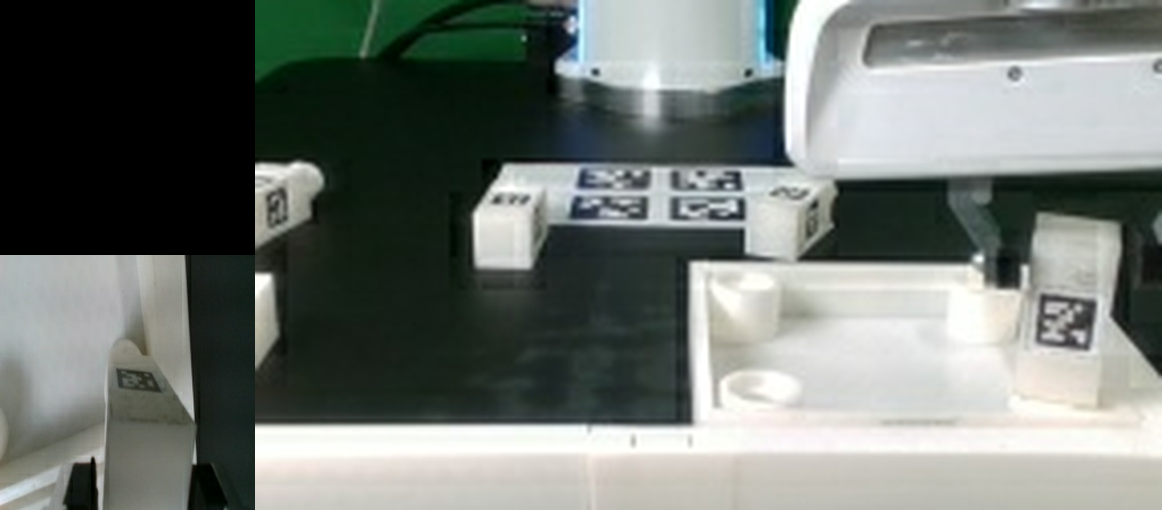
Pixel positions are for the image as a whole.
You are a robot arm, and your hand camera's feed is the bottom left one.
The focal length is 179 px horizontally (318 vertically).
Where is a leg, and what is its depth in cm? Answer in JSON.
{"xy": [146, 426], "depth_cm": 6.1}
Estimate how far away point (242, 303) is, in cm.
15.2
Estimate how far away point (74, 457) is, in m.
0.133
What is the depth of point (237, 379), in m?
0.163
